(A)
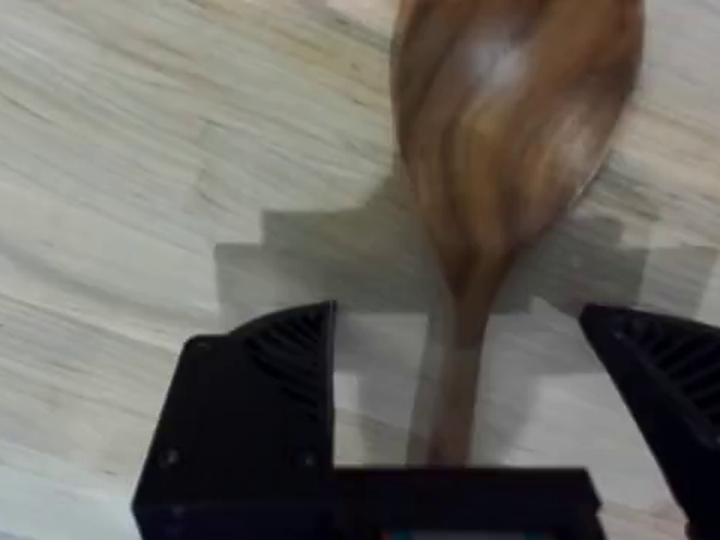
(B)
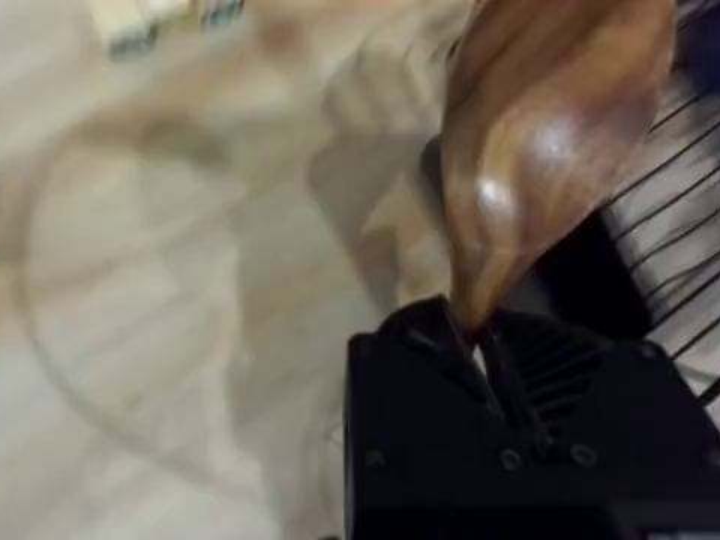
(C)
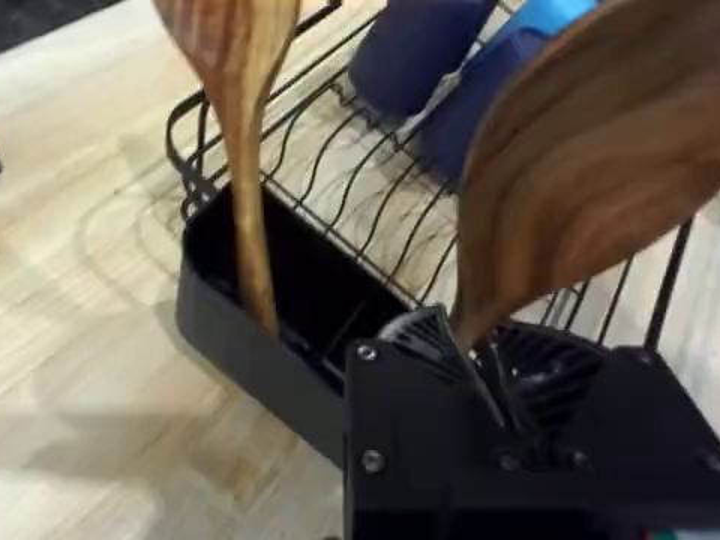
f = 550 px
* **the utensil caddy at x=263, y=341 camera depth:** 215 mm.
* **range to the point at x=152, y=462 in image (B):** 367 mm.
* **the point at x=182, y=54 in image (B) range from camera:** 361 mm.
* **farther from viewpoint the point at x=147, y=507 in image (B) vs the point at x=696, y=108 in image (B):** The point at x=696, y=108 in image (B).
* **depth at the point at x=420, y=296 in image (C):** 409 mm.
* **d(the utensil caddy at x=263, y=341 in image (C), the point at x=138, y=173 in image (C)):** 202 mm.
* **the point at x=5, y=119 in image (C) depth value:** 336 mm.
